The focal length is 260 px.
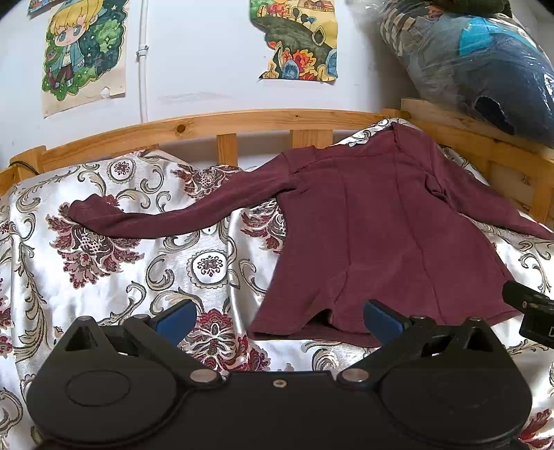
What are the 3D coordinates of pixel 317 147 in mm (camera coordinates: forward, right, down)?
(645, 99, -240)

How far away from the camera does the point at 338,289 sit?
0.281 meters

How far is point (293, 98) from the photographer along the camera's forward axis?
0.628 meters

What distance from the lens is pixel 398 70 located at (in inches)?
26.33

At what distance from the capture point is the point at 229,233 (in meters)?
0.373

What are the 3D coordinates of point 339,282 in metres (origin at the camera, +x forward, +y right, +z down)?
(0.292, 0.069, 0.050)

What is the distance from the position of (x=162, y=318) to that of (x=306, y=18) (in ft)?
2.546

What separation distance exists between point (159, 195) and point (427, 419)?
519 millimetres

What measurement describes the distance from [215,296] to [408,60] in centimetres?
72.0

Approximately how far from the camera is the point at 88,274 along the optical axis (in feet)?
0.914

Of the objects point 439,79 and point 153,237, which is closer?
point 153,237

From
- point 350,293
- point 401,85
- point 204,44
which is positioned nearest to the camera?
point 350,293

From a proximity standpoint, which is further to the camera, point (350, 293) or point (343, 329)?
point (350, 293)

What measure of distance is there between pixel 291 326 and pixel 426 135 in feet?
1.789

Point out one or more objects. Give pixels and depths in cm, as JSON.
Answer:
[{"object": "floral bedspread", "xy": [104, 277], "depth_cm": 29.2}, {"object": "maroon long-sleeved shirt", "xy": [381, 235], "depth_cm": 38.7}, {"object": "wooden bed", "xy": [242, 119], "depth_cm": 55.3}]

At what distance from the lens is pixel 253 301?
0.978 ft

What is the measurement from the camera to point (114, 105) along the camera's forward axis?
477mm

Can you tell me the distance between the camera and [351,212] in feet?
1.397
